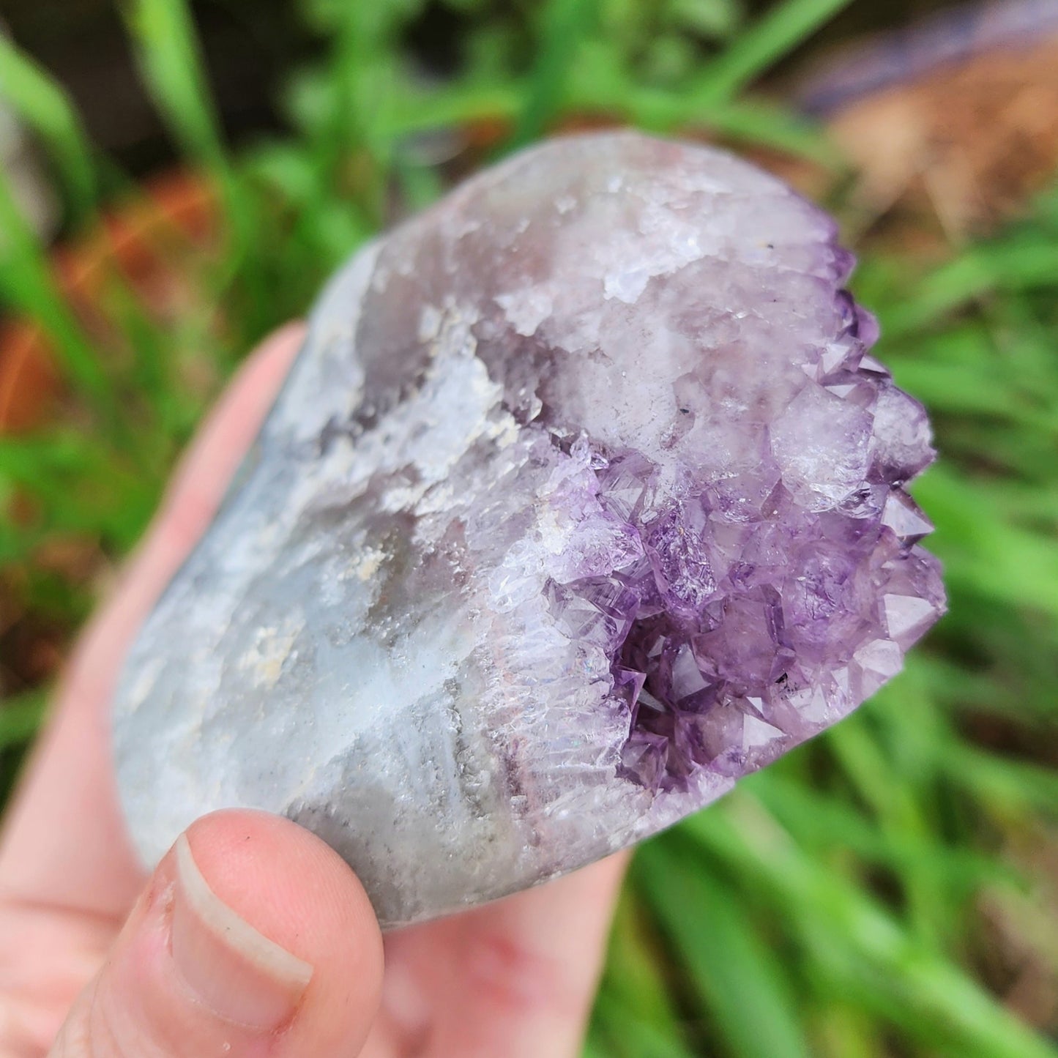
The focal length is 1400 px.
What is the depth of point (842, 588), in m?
0.10
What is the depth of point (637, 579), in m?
0.11
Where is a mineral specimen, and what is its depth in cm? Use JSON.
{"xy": [546, 534], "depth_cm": 10.6}
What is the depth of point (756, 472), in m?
0.10
